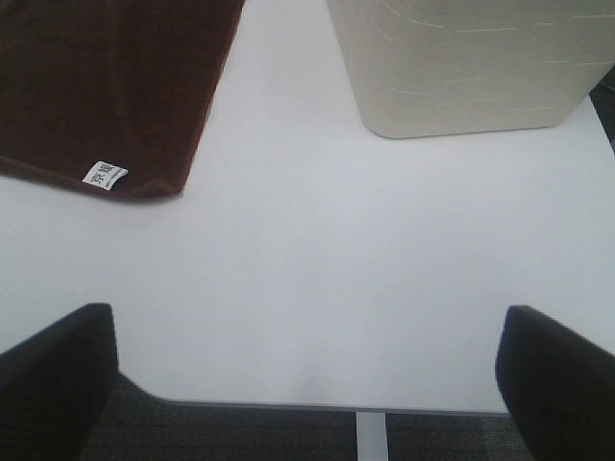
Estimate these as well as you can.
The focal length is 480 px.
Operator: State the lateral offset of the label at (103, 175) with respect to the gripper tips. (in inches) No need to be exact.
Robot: 7 inches left, approximately.
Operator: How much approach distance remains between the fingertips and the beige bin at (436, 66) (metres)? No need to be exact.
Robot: Roughly 0.30 metres.
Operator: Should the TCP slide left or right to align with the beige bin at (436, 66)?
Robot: Right, as far as I can tell.
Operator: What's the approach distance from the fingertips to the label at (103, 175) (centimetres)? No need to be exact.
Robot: Something like 31 centimetres.
